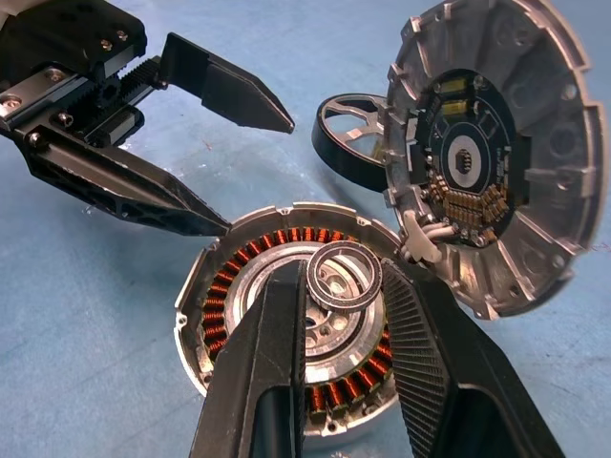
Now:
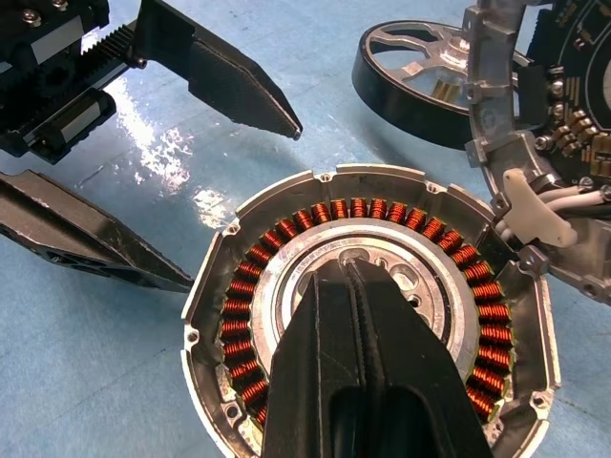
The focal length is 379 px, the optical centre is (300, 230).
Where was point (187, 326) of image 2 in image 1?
[178, 313]
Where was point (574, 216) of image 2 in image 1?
[439, 241]
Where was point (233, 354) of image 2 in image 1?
[211, 334]
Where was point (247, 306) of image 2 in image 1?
[222, 302]
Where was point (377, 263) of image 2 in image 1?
[319, 273]
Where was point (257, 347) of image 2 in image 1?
[228, 330]
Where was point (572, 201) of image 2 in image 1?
[438, 232]
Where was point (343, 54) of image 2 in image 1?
[308, 114]
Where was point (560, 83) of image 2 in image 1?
[430, 157]
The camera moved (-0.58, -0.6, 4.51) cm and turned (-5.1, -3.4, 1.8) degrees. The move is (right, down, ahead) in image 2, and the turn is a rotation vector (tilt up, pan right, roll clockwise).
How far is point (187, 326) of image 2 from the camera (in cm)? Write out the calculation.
Match in image 1: (178, 313)
Lens distortion: small
Without the rotation = (178, 313) rotated by (5.1, 3.4, -1.8) degrees = (206, 280)
Shift in y = 280 − 326 = -46 px
Pixels from centre = 280 − 230 = 50 px
Depth = (focal length × move down − pixels from centre × move ahead) / shift = (379 × (-0.6) − 50 × 4.51) / (-46) = (-227.4 − 225.5) / (-46) = -452.9 / (-46) = 9.8 cm
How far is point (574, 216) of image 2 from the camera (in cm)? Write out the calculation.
Match in image 1: (439, 241)
Lens distortion: small
Without the rotation = (439, 241) rotated by (5.1, 3.4, -1.8) degrees = (465, 202)
Shift in x = 465 − 574 = -109 px
Pixels from centre = 465 − 300 = 165 px
Depth = (focal length × move right − pixels from centre × move ahead) / shift = (379 × (-0.58) − 165 × 4.51) / (-109) = (-219.82 − 744.15) / (-109) = -963.97 / (-109) = 8.8 cm
